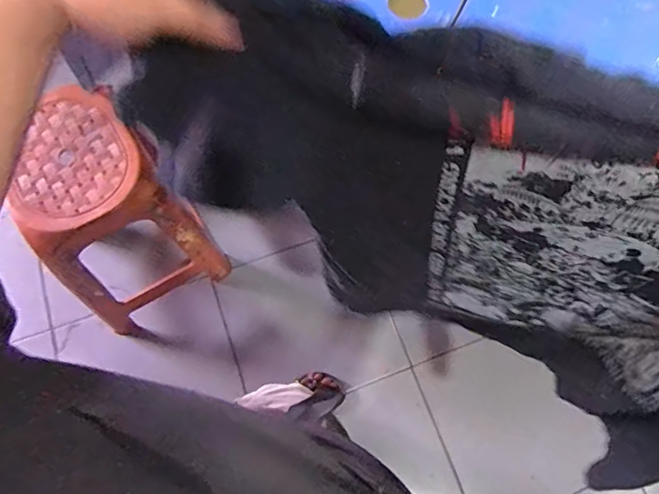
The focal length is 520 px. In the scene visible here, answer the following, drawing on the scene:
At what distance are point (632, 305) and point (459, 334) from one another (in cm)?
87.0

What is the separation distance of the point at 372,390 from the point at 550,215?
101.6 centimetres

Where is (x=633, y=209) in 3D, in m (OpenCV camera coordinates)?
(0.200, -0.025, 0.334)

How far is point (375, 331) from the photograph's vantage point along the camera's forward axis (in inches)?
50.71

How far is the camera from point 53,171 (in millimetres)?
949

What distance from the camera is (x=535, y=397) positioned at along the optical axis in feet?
4.064

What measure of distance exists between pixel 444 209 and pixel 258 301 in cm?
96.8

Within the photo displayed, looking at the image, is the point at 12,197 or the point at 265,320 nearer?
the point at 12,197

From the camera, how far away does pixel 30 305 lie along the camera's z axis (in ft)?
4.115

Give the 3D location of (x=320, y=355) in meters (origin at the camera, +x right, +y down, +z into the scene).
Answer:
(-0.020, 0.267, 1.301)

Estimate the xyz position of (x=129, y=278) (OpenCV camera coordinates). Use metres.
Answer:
(-0.481, 0.075, 1.290)

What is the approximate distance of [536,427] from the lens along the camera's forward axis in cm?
123.4

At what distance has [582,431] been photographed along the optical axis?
47.10 inches

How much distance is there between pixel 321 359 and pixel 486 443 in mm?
445

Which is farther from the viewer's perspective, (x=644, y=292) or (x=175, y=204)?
(x=175, y=204)

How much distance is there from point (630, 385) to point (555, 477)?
799 mm

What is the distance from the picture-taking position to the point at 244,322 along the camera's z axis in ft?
4.316

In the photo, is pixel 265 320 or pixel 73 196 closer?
pixel 73 196

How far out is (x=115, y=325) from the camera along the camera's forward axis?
4.100 feet

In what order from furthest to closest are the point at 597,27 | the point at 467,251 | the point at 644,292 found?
1. the point at 597,27
2. the point at 467,251
3. the point at 644,292

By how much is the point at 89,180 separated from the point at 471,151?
0.797 m

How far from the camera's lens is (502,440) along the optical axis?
4.110ft

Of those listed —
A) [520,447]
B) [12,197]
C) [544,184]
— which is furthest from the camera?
[520,447]
